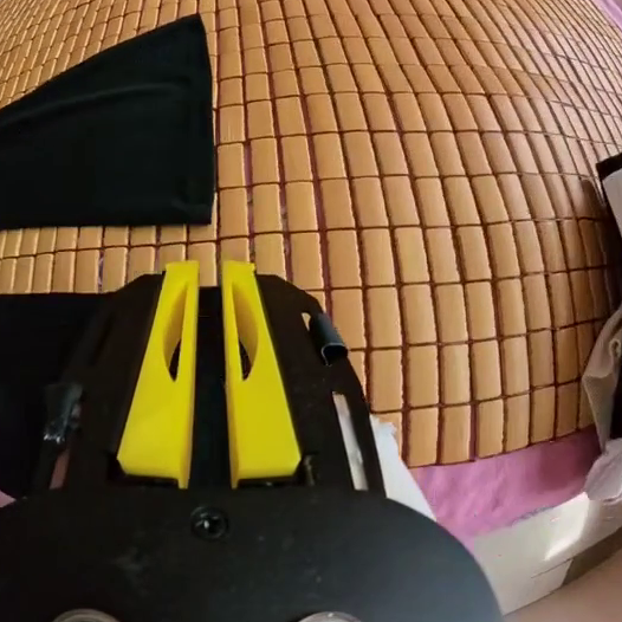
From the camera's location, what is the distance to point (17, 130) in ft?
0.667

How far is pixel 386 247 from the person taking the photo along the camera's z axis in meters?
0.200

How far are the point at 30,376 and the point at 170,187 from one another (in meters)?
0.179

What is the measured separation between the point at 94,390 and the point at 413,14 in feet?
1.209

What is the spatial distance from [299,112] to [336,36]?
9.7 cm

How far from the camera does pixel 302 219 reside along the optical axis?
0.655ft

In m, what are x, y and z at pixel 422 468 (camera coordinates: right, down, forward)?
(0.071, 0.094, 0.190)

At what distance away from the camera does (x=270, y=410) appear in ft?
0.235

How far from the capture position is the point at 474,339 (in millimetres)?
198

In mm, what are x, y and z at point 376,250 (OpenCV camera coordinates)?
(40, -35, 200)

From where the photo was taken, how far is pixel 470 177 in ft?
0.693

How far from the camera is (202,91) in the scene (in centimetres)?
21.0

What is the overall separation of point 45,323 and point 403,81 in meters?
0.328

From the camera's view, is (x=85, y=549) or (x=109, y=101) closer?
(x=85, y=549)

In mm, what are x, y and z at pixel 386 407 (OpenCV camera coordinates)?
(44, 55, 190)

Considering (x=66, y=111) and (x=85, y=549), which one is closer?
(x=85, y=549)

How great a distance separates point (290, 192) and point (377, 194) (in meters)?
0.056

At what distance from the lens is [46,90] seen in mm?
207

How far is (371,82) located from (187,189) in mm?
163

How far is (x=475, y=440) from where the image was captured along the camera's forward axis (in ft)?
0.628
